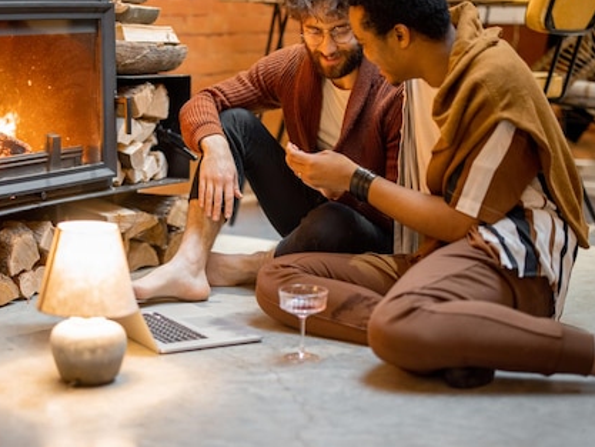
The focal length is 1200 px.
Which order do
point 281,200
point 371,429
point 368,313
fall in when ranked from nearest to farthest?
point 371,429, point 368,313, point 281,200

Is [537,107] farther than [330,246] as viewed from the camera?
No

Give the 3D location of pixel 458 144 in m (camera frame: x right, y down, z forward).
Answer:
(0.35, -0.17, 2.60)

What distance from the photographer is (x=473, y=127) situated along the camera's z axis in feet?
8.41

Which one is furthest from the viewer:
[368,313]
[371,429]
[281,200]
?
[281,200]

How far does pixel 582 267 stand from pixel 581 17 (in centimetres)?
108

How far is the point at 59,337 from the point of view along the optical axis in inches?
98.1

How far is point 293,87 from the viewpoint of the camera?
3.37m

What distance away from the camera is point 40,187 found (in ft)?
10.8

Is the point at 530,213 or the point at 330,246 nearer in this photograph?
the point at 530,213

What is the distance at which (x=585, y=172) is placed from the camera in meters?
6.20

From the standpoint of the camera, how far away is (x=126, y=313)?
2484 mm

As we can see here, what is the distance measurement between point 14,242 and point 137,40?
0.83 metres

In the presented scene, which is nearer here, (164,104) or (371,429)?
(371,429)

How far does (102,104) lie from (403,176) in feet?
3.20

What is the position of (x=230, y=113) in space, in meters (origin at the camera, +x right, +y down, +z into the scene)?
(-0.19, -0.31, 3.39)

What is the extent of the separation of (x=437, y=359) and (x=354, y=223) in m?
0.77

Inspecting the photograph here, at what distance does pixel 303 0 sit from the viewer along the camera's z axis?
10.0 ft

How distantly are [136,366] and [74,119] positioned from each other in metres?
1.09

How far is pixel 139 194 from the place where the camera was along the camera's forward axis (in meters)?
3.90

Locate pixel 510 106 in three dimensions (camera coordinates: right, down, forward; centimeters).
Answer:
(45, -25, 253)

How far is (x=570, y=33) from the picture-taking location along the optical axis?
4.50 m

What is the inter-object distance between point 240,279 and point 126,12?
913mm
